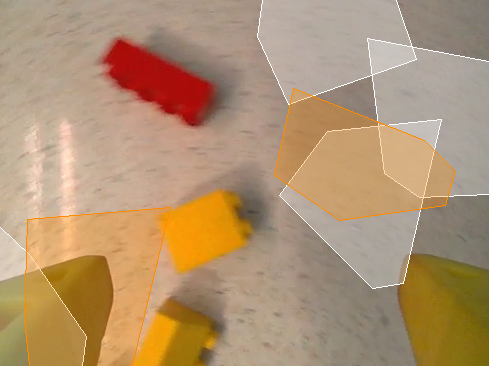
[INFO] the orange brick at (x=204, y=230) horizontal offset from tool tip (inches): 1 left
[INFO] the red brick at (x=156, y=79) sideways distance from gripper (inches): 2 left
